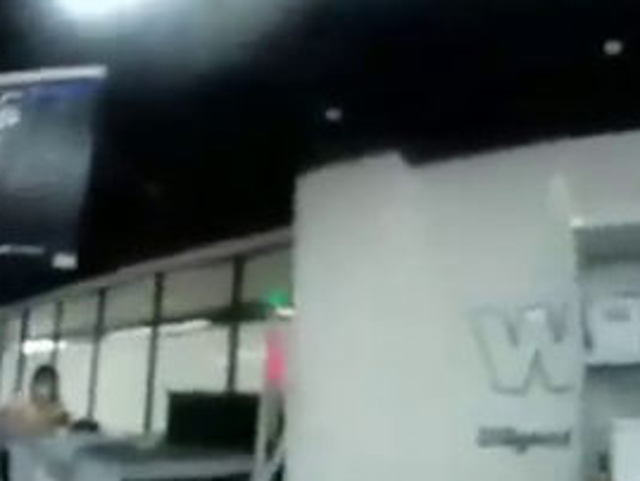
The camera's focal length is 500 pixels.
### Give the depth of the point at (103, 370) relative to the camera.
4.82 metres

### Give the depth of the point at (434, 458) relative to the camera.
2.53 metres

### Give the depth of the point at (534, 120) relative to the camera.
2.79 metres

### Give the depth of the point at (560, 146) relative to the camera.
2.74 metres

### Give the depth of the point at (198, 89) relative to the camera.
2.81 metres

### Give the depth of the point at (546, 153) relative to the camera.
2.78 metres

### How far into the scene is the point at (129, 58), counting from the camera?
2.48 metres

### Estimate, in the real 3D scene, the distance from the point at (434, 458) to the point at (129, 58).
2.72 metres

